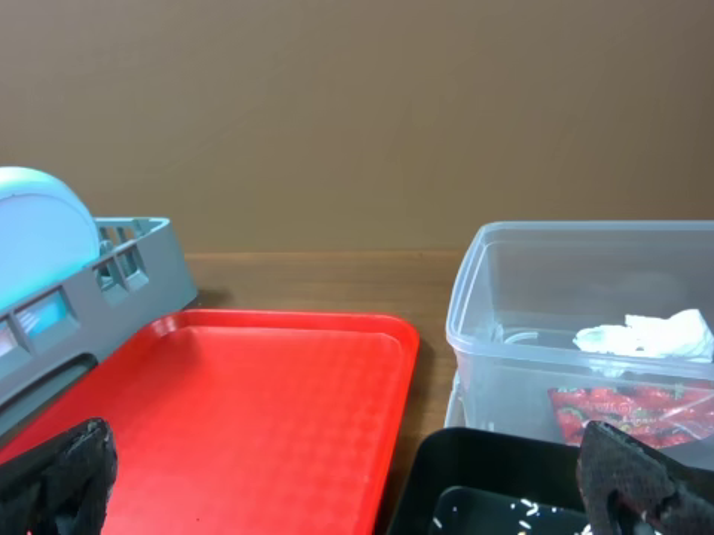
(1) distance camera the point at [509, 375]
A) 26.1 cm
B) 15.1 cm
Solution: A)
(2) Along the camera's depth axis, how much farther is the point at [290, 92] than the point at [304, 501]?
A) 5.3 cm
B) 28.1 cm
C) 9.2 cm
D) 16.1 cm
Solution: B)
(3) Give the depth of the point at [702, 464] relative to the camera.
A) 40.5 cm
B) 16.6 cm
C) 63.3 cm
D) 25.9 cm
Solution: D)
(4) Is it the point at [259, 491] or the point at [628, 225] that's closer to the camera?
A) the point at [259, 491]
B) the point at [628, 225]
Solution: A)
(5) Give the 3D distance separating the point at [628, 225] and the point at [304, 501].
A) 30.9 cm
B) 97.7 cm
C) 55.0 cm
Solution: A)
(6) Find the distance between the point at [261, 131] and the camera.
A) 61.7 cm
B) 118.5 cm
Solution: A)
